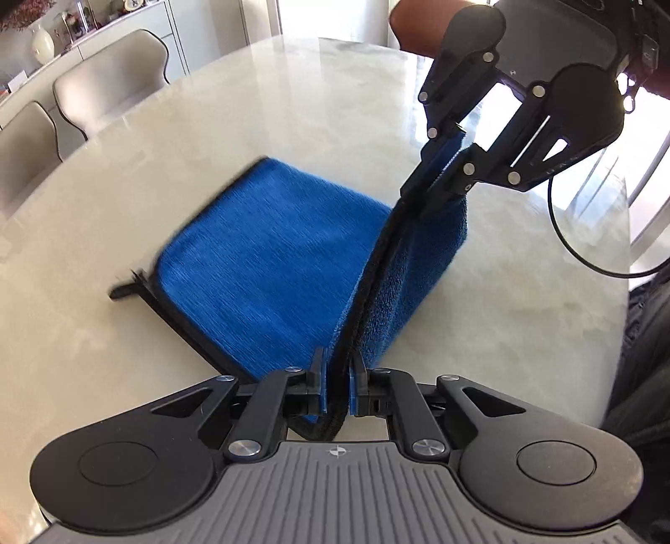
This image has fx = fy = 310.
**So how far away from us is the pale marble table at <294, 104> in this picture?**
about 391 millimetres

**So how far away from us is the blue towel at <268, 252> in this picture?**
about 246 millimetres

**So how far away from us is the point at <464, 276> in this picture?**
about 236 millimetres

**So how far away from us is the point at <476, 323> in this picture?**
about 215 millimetres

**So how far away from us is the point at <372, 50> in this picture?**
about 521 millimetres

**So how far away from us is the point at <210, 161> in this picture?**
about 329 millimetres

